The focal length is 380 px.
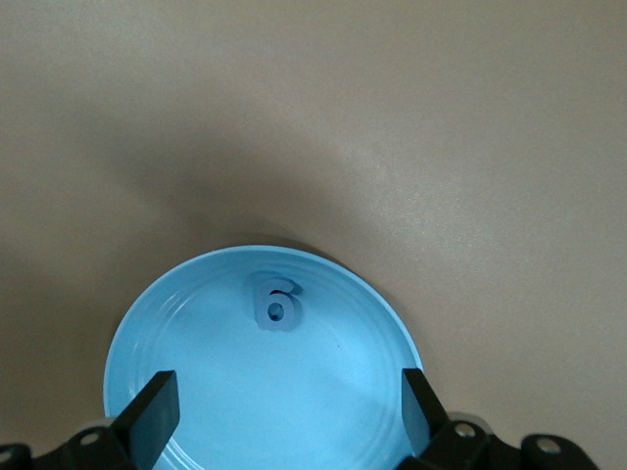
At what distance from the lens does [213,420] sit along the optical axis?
0.825 feet

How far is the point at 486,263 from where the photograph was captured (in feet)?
0.77

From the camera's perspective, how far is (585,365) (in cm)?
24.1

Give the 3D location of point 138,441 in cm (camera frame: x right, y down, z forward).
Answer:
(-5.4, 6.3, 11.5)

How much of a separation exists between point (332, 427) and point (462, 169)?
0.607ft

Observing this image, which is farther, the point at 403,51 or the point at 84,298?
the point at 84,298

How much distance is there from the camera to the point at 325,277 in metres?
0.23

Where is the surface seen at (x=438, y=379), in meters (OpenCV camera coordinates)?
(0.080, 0.093, 0.246)

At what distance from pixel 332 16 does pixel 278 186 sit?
105mm

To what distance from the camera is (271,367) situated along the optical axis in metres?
0.25

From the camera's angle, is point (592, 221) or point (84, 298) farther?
point (84, 298)

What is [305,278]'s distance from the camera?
0.767ft

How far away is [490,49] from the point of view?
0.22 m

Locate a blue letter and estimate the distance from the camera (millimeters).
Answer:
[275, 302], 233 millimeters

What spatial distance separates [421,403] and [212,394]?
0.566ft

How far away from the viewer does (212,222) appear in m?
0.24

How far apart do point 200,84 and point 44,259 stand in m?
0.15
